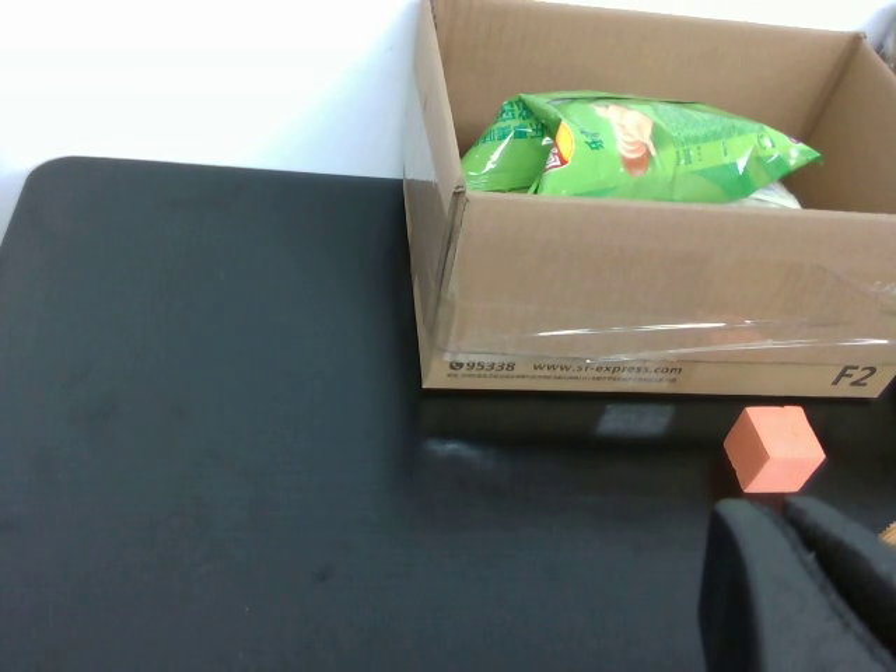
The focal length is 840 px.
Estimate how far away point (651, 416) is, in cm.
53.3
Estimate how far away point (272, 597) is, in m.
0.413
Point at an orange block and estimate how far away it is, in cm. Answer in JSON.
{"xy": [773, 448], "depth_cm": 49.1}
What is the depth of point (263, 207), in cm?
62.4
